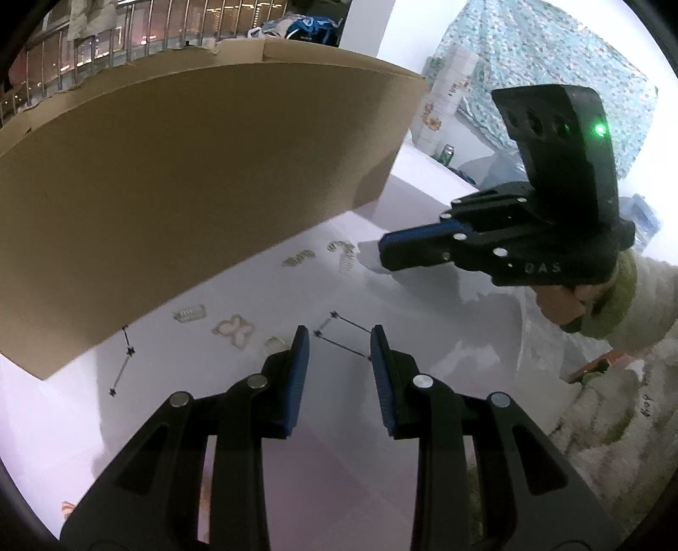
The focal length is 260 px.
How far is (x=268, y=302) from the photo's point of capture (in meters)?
0.138

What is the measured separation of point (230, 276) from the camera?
14.1cm

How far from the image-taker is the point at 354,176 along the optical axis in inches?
6.67

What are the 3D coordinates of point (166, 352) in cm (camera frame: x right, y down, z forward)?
(-8.7, 4.1, 10.4)

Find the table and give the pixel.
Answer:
[51,424]

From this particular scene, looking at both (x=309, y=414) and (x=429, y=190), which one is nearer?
(x=309, y=414)

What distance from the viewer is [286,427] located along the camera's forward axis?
66 millimetres

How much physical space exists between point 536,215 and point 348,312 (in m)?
0.130

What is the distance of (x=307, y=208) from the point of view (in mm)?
158

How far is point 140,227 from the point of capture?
7.8cm

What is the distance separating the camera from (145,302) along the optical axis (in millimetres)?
106

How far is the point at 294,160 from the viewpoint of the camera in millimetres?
118

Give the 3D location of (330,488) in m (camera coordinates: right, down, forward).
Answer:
(-0.005, 0.098, 0.086)

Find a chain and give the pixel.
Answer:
(190, 313)

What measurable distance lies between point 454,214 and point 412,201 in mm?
78

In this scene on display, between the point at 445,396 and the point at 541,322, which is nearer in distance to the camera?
the point at 445,396

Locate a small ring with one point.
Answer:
(274, 342)

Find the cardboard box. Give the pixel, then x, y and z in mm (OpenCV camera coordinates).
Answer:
(191, 191), at (-59, -31, 87)

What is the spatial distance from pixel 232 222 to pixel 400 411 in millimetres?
110

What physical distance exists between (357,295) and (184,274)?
9.9 cm

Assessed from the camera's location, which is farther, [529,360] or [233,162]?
[529,360]
